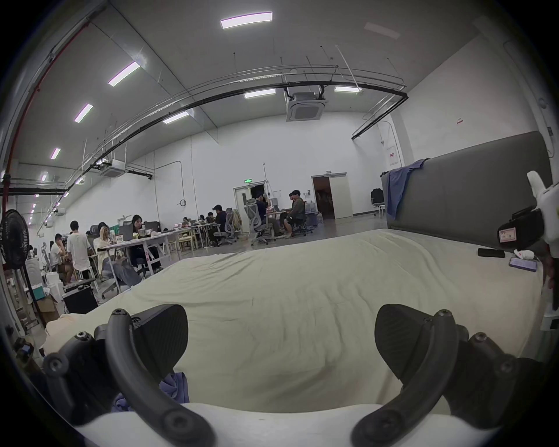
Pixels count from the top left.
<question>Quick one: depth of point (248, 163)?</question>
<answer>Around 716.7 centimeters.</answer>
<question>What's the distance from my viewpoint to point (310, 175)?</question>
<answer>719.7 centimeters or so.</answer>
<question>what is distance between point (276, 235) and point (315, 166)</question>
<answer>Close to 428.9 centimeters.</answer>
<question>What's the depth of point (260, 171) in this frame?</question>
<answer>Depth: 719.5 centimeters.</answer>
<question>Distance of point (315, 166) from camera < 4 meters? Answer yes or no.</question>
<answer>no</answer>
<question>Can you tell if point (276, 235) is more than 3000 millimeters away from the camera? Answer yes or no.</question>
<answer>yes</answer>
